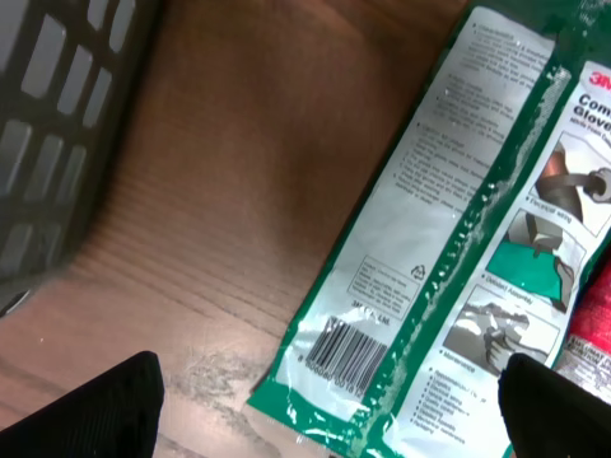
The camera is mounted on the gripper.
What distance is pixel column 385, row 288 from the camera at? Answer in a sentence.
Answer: The depth is 222 mm.
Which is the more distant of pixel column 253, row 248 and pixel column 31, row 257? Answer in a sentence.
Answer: It would be pixel column 253, row 248.
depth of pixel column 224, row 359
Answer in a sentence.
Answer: Pixel column 224, row 359 sits about 234 mm away.
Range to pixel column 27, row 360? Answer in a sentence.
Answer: I'd say 235 mm.
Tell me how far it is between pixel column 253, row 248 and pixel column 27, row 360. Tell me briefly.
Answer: Roughly 140 mm.
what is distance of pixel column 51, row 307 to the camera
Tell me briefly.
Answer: Close to 235 mm.
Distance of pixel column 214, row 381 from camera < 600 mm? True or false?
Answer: true
